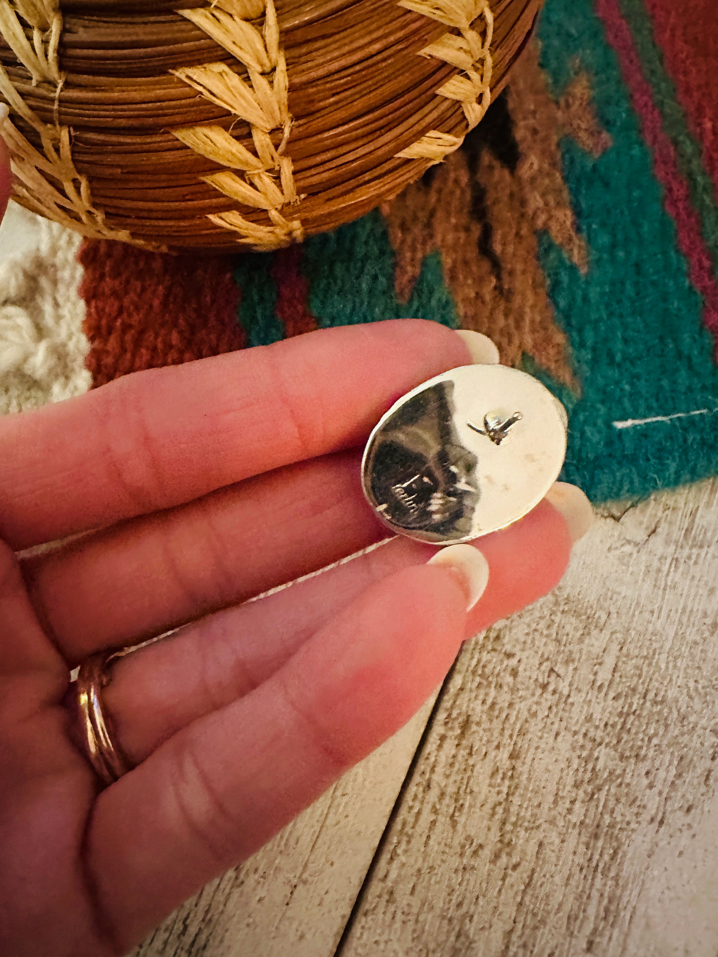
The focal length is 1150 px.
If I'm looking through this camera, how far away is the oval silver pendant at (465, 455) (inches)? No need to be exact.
That's 6 in.
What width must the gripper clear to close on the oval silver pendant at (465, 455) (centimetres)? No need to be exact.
Somewhere near 2 cm.
